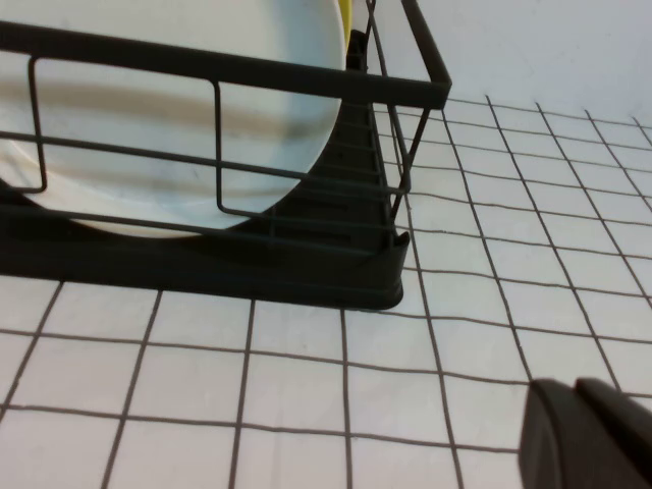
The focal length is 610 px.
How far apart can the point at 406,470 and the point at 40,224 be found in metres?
0.233

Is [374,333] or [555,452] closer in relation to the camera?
[555,452]

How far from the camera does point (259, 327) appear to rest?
1.081ft

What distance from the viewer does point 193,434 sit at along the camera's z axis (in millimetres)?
278

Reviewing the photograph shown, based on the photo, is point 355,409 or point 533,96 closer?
point 355,409

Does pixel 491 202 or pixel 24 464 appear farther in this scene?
pixel 491 202

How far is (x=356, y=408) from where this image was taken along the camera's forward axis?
303 millimetres

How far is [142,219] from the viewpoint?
0.345 metres

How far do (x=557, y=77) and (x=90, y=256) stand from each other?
1.542 ft

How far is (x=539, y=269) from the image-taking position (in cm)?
41.5

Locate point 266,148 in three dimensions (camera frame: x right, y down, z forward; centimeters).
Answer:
(-2.9, -5.8, 34.3)

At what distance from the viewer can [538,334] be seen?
36.7 cm

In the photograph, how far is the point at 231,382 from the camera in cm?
30.1

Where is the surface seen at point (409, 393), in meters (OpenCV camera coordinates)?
(0.047, 0.073, 0.315)

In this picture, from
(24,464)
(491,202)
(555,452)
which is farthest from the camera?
(491,202)

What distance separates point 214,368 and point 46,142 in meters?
0.139

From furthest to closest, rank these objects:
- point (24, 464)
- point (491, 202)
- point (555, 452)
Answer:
point (491, 202), point (24, 464), point (555, 452)

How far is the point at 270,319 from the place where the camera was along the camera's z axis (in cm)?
33.5

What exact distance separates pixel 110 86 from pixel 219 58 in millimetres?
92

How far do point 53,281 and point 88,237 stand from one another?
30mm

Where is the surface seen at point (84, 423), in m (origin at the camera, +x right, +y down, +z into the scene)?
(-0.103, 0.076, 0.274)

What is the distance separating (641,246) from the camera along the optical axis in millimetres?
456

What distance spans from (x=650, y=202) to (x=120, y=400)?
1.429 feet
